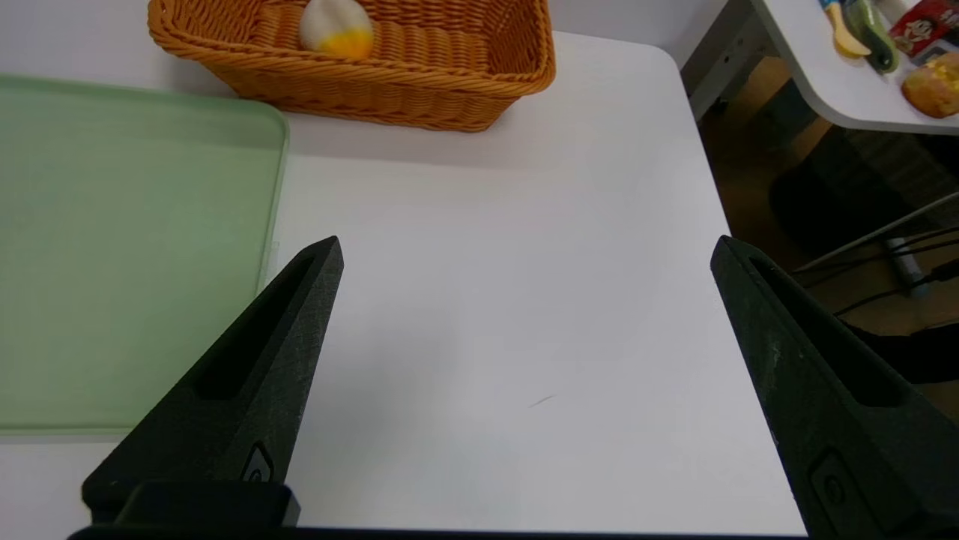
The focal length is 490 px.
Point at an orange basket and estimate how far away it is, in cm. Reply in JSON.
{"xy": [464, 57], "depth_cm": 47.9}
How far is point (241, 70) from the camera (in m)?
0.354
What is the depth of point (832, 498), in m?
0.073
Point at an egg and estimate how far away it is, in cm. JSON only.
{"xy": [334, 23], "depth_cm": 40.4}
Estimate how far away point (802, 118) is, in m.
1.554
